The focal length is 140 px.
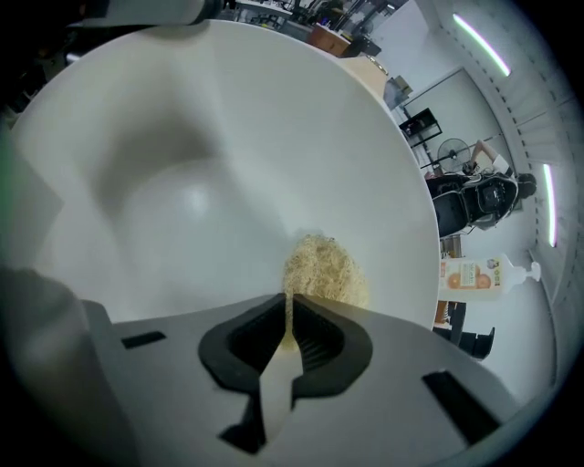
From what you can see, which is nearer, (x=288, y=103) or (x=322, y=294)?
(x=288, y=103)

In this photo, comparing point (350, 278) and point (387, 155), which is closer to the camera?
point (387, 155)

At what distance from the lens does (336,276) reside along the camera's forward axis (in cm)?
12.0

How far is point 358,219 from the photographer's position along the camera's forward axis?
115 mm

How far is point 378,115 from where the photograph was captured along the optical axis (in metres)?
0.08

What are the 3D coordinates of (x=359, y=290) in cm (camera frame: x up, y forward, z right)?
(-6.0, 12.0, 6.7)

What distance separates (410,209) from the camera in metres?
0.09

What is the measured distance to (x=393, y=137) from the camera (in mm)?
80

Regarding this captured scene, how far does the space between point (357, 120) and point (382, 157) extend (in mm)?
35

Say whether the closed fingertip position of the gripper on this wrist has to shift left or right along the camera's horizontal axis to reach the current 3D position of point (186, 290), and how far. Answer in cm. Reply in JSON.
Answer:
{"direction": "left", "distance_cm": 7.1}

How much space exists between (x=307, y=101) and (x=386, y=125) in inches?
2.50

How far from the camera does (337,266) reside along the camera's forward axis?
0.395ft

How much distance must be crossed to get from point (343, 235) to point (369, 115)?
10.1 centimetres

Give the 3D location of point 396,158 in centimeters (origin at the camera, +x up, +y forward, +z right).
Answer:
(5.5, 8.6, 8.3)

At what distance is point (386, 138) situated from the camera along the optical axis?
83mm

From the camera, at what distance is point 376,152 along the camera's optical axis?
0.09m

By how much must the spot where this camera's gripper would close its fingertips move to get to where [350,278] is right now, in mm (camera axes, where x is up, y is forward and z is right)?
(6, 14, 63)

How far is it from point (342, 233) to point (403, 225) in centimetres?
5.4

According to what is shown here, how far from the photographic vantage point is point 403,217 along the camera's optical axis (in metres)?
0.10

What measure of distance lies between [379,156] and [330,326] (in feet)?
0.41

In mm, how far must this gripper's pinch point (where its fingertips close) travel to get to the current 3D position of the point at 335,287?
49

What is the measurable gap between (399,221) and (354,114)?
94 mm

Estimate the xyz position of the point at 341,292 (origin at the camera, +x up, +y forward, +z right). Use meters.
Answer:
(-0.059, 0.118, 0.047)
